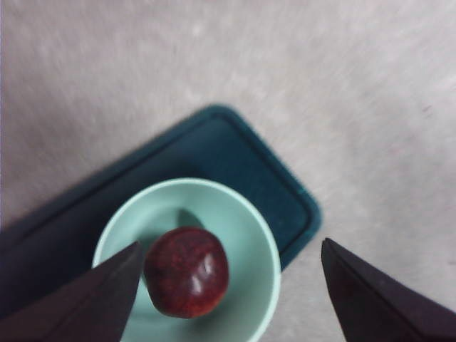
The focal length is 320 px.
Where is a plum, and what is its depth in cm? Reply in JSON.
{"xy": [187, 272], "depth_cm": 20.4}
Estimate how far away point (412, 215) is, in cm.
35.2
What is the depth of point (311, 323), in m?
0.28
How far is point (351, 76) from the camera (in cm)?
40.4
